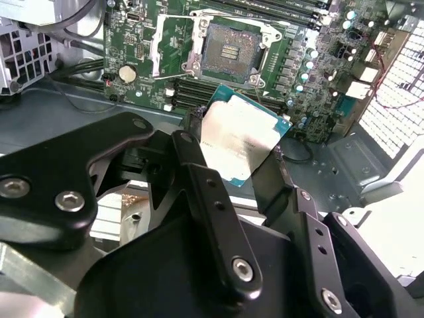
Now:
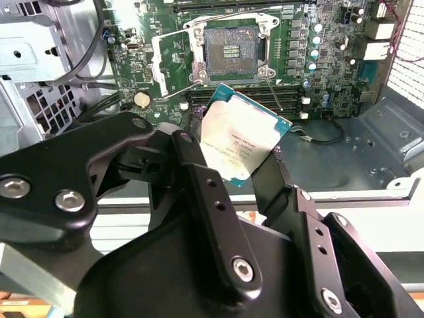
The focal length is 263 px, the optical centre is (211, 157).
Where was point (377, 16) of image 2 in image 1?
[366, 59]
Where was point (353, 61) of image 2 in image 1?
[335, 93]
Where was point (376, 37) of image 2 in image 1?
[361, 78]
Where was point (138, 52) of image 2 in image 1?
[137, 25]
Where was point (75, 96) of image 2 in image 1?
[54, 50]
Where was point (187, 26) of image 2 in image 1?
[194, 14]
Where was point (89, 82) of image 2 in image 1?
[73, 40]
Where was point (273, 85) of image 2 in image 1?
[260, 96]
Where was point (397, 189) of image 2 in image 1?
[350, 216]
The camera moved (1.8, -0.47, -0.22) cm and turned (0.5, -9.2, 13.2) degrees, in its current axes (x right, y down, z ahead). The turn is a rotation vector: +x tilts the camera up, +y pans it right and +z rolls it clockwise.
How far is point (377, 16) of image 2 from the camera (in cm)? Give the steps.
Match in image 1: (366, 59)
Lens distortion: small
With the camera's turn undone = (366, 59) rotated by (-0.5, 9.2, -13.2) degrees = (397, 10)
Disparity in x = 397 - 377 = 20 px
Pixels from centre = 397 - 211 = 186 px
Depth = (focal length * move right - pixels from centre * move ahead) / disparity = (263 * 1.8 - 186 * (-0.22)) / 20 = (473.4 - (-40.92)) / 20 = 514.32 / 20 = 25.7 cm
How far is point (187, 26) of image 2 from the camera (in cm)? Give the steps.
Match in image 1: (194, 14)
Lens distortion: small
With the camera's turn undone = (194, 14) rotated by (-0.5, 9.2, -13.2) degrees = (204, 21)
Disparity in x = 204 - 187 = 17 px
Pixels from centre = 204 - 211 = -7 px
Depth = (focal length * move right - pixels from centre * move ahead) / disparity = (263 * 1.8 - (-7) * (-0.22)) / 17 = (473.4 - 1.54) / 17 = 471.86 / 17 = 27.8 cm
